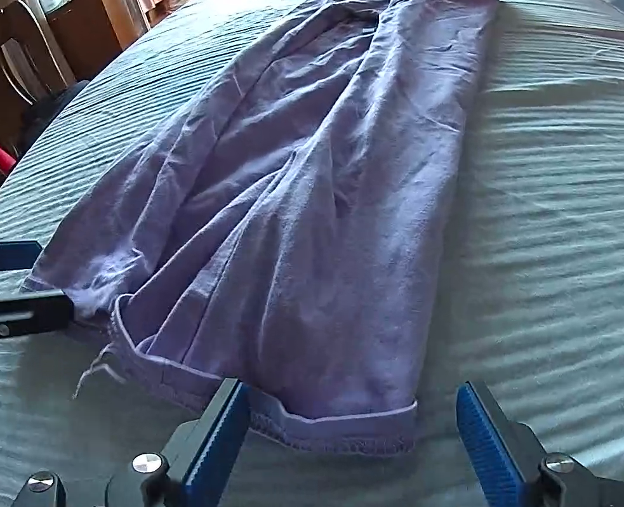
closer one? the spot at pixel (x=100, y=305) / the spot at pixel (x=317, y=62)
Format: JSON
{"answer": "spot at pixel (x=100, y=305)"}
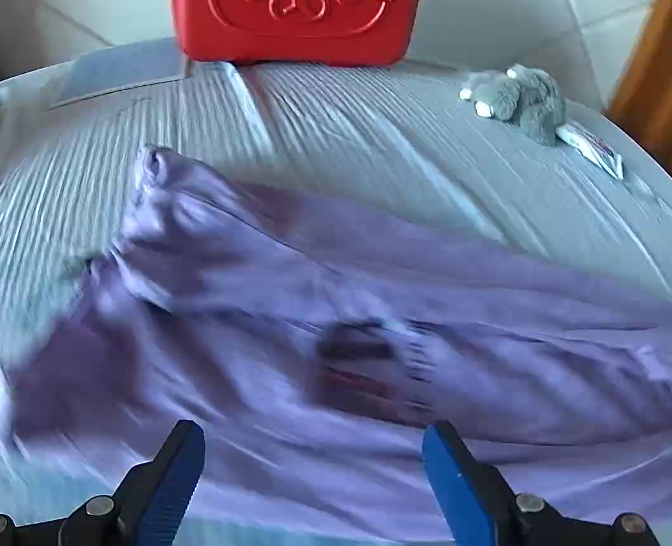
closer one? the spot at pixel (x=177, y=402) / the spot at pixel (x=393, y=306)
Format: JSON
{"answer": "spot at pixel (x=177, y=402)"}
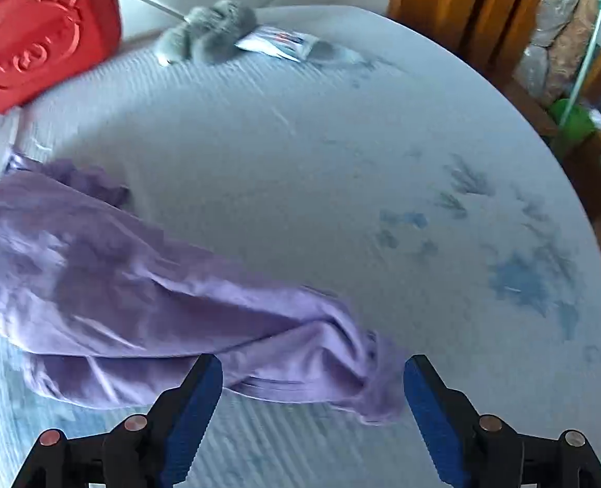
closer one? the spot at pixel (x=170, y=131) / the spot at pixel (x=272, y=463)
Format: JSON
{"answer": "spot at pixel (x=272, y=463)"}
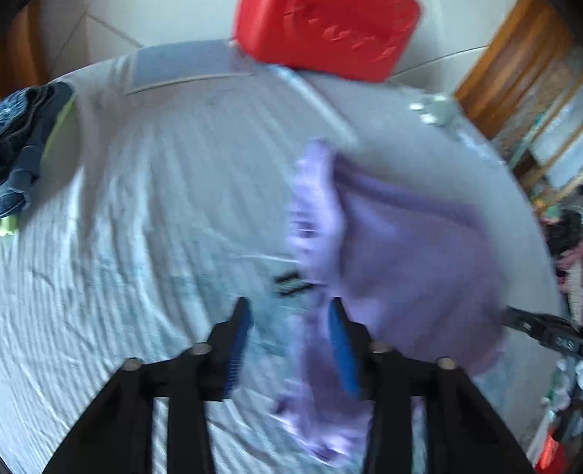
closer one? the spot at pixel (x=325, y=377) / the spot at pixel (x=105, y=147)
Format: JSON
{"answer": "spot at pixel (x=325, y=377)"}
